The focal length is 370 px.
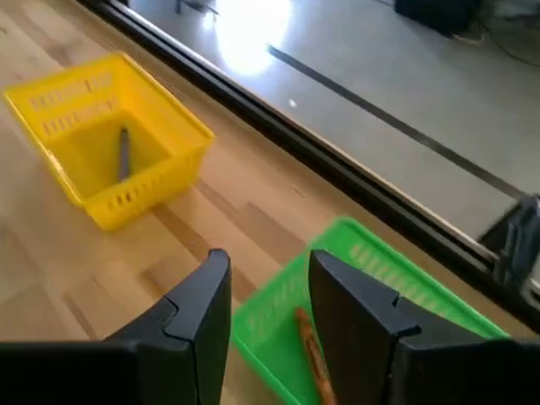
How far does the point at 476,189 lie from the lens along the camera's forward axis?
1.621m

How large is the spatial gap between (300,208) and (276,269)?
2.52 inches

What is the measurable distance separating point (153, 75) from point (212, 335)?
0.405 m

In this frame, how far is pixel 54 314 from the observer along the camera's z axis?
0.236 meters

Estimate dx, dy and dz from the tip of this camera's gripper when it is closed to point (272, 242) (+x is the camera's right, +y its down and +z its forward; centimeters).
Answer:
(0.0, 1.4, 18.5)

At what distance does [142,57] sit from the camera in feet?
1.419

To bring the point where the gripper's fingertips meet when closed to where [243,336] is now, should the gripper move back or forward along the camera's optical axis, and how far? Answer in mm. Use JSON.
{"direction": "forward", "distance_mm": 102}

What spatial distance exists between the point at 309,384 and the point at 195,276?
182 mm

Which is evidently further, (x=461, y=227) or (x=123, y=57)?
(x=461, y=227)

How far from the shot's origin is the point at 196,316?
64 millimetres

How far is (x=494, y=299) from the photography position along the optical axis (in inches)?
11.19

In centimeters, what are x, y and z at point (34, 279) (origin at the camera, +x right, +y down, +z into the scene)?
(-16.9, 5.6, 24.8)

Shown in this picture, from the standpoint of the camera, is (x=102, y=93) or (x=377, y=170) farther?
(x=377, y=170)

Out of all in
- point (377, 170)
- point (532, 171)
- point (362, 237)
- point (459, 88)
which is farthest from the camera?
point (459, 88)

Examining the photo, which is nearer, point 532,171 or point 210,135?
point 210,135

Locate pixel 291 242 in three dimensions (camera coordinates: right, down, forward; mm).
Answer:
(17, 32, 297)

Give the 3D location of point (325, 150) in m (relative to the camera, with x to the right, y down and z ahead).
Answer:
(0.052, -0.049, 0.351)

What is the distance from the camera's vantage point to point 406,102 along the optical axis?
195.7 centimetres

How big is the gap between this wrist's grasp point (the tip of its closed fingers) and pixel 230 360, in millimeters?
153

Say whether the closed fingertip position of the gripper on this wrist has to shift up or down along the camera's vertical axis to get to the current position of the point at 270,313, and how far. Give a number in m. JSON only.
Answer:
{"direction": "down", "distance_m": 0.050}

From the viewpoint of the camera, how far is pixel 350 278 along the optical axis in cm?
8.6

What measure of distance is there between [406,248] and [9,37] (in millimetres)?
513

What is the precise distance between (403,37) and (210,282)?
106.24 inches

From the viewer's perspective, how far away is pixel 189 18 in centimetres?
226.1

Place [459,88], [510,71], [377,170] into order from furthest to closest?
[510,71] > [459,88] > [377,170]

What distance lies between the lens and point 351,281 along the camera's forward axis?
0.274 feet

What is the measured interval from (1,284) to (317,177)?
26.9 cm
